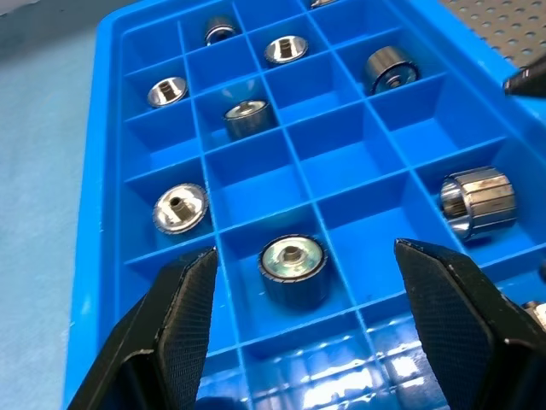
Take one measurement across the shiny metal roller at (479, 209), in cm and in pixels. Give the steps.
Actual size ≈ 3.2 cm
Opposite edges: (470, 170), (486, 236)
Size in the image = √((486 − 470)² + (236 − 170)²) = 68 px
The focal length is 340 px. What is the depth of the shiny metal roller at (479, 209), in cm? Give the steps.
Depth = focal length × actual size ÷ size in the image = 340 × 3.2 ÷ 68 = 16.0 cm
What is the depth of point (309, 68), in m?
0.234
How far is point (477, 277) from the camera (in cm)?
7.3
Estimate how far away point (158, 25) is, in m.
0.289
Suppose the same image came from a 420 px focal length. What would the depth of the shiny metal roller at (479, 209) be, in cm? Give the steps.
Depth = focal length × actual size ÷ size in the image = 420 × 3.2 ÷ 68 = 19.8 cm
